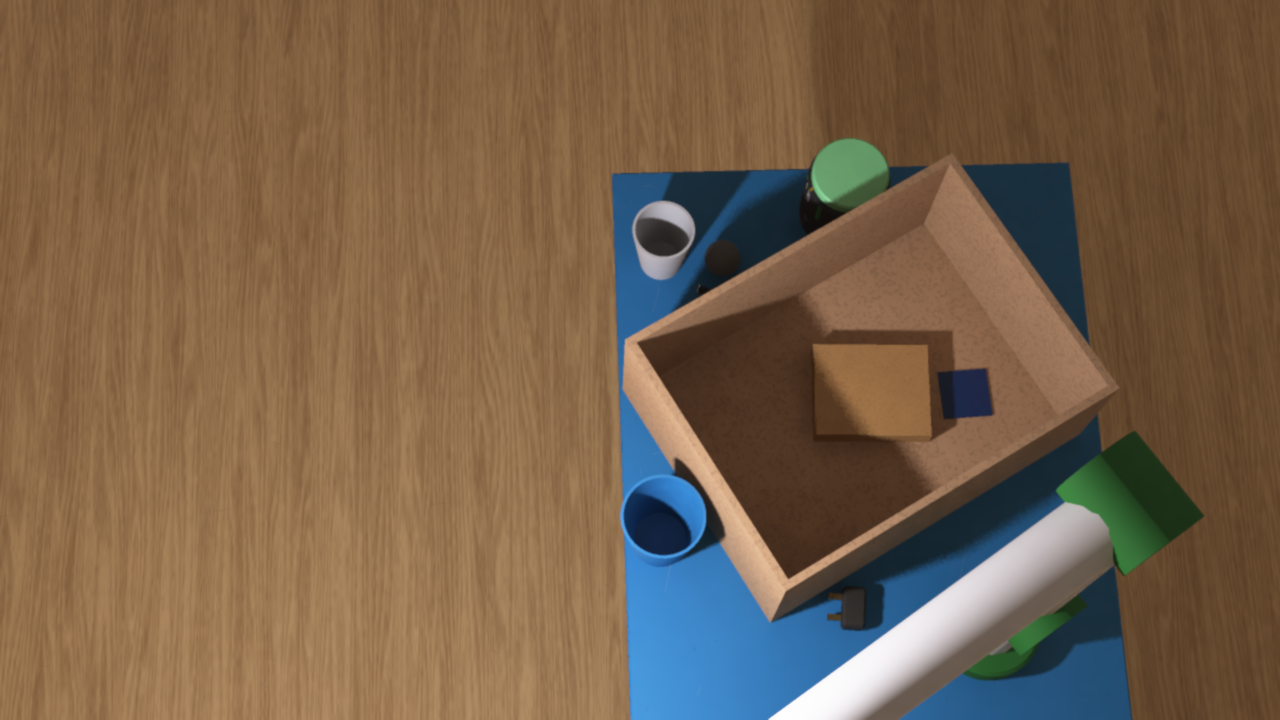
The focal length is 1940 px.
Can you tell if the surface at (841, 79) is more than 1.2 m away from the camera?
(a) Yes
(b) No
Answer: a
need distance the cup at (663, 519) to the tile at (964, 393)
(a) 0.59 m
(b) 0.22 m
(c) 0.36 m
Answer: c
What's the camera's distance to the cup at (663, 519)?
(a) 2.06 m
(b) 1.06 m
Answer: a
Of the box at (871, 393) and the surface at (127, 469), which sits deeper in the scene?
(a) the box at (871, 393)
(b) the surface at (127, 469)
Answer: b
What's the range from the camera to the surface at (714, 404)?
(a) 4.61 m
(b) 10.11 m
(c) 0.96 m
(d) 2.11 m
Answer: d
Depth to the surface at (845, 396), please.
(a) 0.78 m
(b) 0.48 m
(c) 2.08 m
(d) 1.27 m
Answer: c
Is it the case that the surface at (257, 289) is closer to the camera than the tile at (964, 393)?
(a) No
(b) Yes
Answer: a
